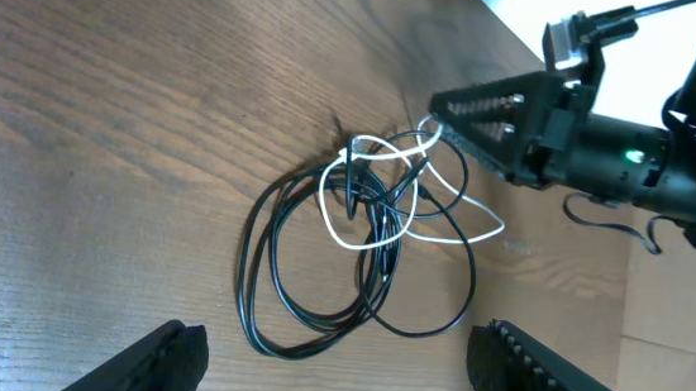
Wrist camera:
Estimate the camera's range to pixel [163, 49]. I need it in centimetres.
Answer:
29.9 cm
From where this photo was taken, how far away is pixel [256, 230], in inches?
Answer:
13.7 in
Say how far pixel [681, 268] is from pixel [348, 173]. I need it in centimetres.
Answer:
85.8 cm
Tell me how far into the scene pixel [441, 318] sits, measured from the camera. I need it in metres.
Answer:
0.506 m
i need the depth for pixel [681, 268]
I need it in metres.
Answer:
0.868 m
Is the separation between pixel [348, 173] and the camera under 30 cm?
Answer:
nope
